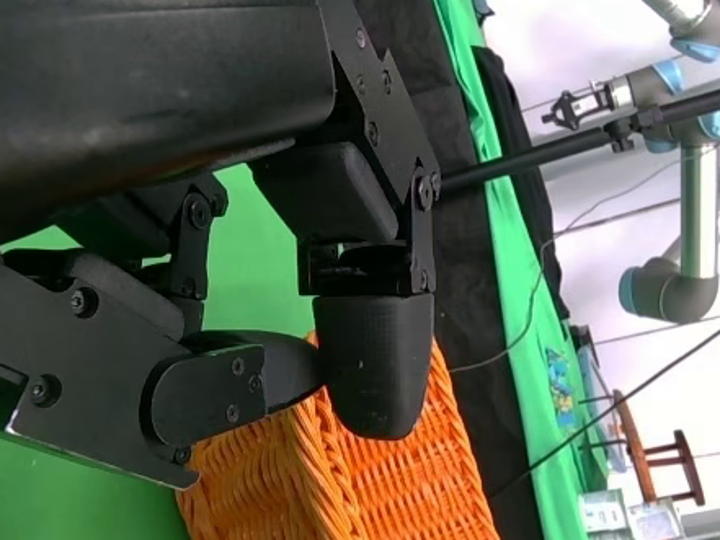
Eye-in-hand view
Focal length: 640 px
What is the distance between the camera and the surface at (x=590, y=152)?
63.2 inches
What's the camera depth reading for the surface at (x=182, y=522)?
10.2 inches
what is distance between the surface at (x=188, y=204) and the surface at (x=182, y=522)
7.1 inches
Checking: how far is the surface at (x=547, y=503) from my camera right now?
33.0 inches
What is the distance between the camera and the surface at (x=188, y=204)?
5.1 inches
